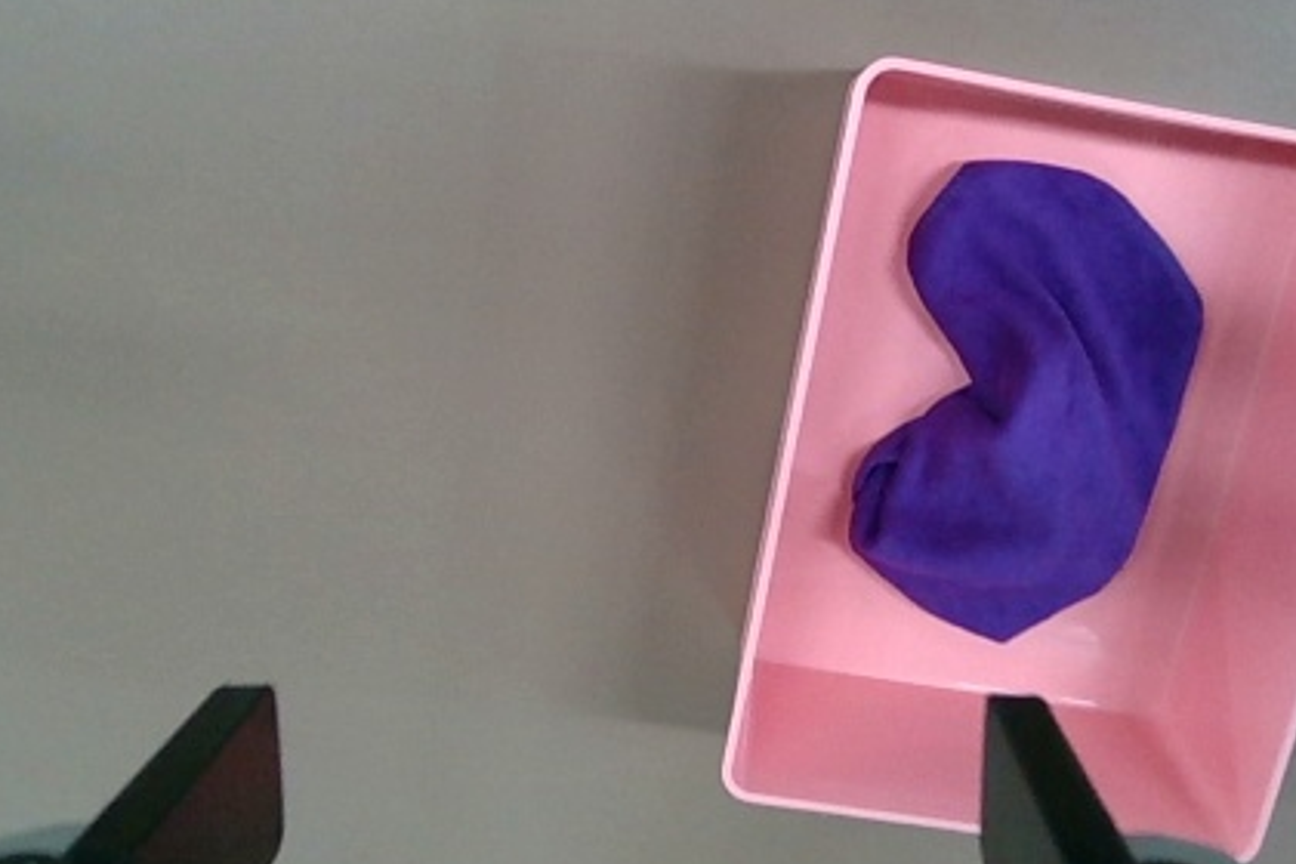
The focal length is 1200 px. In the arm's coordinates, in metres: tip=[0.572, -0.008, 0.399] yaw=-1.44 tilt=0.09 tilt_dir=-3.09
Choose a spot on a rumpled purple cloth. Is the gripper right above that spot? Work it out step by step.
Rumpled purple cloth: pixel (1029, 393)
Spot straight below the gripper: (697, 234)
Error right in the image ≈ 0.148 m
Error up in the image ≈ -0.068 m
Image right, in the arm's axes = (cos(yaw), sin(yaw)) = (cos(-1.44), sin(-1.44)) = (0.130, -0.991)
Image up, in the arm's axes = (-sin(yaw), cos(yaw)) = (0.991, 0.130)
Move = error right · image right + error up · image up = 0.148 · (0.130, -0.991) + (-0.068) · (0.991, 0.130) = (-0.048, -0.156) m
New position = tip + move = (0.572, -0.008) + (-0.048, -0.156) = (0.524, -0.164) m
Length of the move = √((-0.048)² + (-0.156)²) = 0.163 m
Lined up (within 0.02 m)? 0.163 ≥ 0.02, so no
